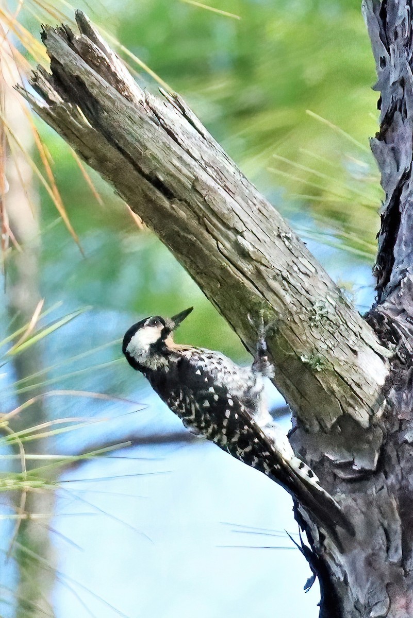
Q1. How much depth separates the spot at (391, 256) from the spot at (6, 468), in meters?
A1. about 0.082 m

Q2. Work out whether the woodpecker or the spot at (120, 286) is the more distant one.
A2. the spot at (120, 286)

Q3. From where this photo was taken, how far away is the spot at (167, 366), in meters?
A3. about 0.491 m

